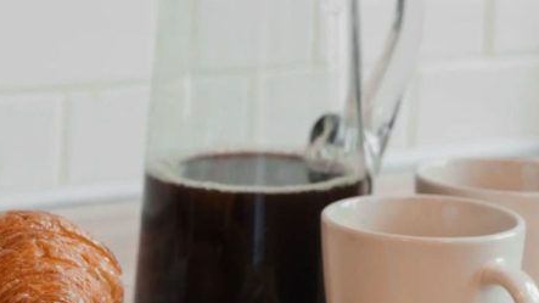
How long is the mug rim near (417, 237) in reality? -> 8.4 cm.
